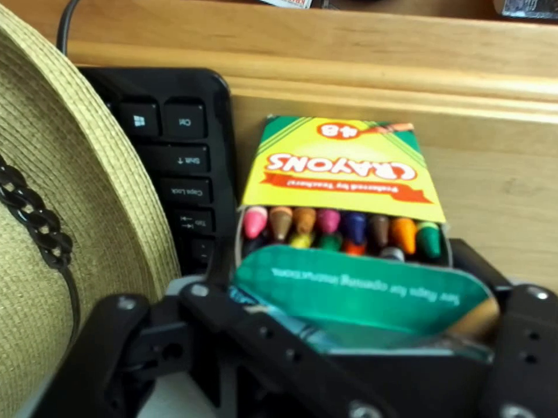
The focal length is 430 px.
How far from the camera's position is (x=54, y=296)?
226 mm

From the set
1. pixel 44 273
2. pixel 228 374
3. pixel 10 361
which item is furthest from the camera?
pixel 44 273

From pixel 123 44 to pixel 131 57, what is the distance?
13mm

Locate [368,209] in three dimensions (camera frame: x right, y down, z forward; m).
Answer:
(0.031, 0.000, 0.151)

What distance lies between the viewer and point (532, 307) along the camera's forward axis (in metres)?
0.115

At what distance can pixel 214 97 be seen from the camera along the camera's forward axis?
8.05 inches

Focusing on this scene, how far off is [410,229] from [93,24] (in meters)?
0.219

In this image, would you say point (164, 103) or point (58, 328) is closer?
point (164, 103)

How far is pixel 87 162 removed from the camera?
0.678 ft

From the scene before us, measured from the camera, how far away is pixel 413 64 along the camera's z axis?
244 mm

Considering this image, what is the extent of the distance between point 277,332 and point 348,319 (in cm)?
4.1

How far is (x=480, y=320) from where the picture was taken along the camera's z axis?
122mm

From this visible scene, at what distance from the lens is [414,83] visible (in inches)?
8.61

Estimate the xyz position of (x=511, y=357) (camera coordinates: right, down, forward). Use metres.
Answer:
(0.047, 0.030, 0.088)

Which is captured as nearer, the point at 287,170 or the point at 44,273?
the point at 287,170

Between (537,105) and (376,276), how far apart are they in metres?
0.150

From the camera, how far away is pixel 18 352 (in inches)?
7.95

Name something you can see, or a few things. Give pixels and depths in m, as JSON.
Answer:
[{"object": "black keyboard", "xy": [186, 159], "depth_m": 0.216}, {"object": "box", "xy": [340, 173], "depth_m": 0.171}]
